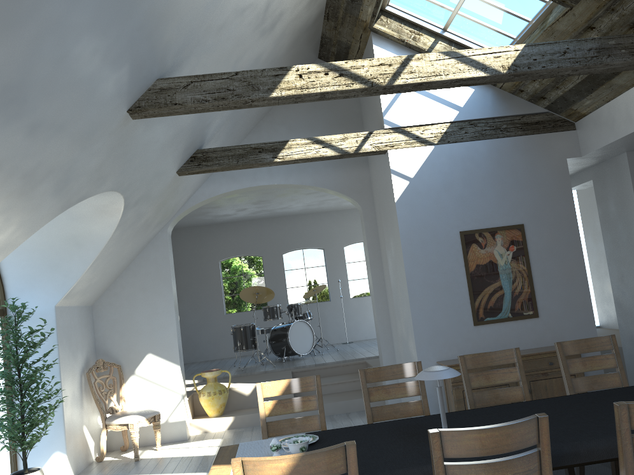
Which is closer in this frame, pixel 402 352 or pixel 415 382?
pixel 415 382

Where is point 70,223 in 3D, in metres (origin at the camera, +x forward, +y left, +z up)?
(5.69, 2.48, 0.14)

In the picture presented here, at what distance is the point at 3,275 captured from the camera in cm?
593

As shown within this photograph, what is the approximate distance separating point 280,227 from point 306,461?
1065 cm

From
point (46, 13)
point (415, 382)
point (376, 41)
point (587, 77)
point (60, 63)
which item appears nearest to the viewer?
point (46, 13)

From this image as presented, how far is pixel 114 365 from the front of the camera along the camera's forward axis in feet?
22.9

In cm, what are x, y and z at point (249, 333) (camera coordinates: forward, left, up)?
(1004, 120, -171)

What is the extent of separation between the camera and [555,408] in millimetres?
3284

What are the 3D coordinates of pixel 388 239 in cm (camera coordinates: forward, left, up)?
(686, -87, -2)

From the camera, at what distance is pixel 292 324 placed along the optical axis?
396 inches

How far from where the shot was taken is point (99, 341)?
23.4 feet

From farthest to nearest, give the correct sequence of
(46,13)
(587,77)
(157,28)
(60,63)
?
(587,77) → (157,28) → (60,63) → (46,13)

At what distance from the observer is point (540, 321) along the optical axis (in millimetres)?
6202

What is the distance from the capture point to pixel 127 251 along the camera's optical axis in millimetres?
6761

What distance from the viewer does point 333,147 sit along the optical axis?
6.30 m

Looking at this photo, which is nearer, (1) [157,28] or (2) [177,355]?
(1) [157,28]

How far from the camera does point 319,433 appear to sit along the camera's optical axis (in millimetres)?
3391

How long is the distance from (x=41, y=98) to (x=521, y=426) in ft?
9.82

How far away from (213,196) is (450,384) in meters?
3.78

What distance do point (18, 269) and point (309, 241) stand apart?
7.32 metres

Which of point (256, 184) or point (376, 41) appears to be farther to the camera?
point (256, 184)

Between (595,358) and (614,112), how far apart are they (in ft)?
9.32

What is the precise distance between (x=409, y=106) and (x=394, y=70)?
2091mm
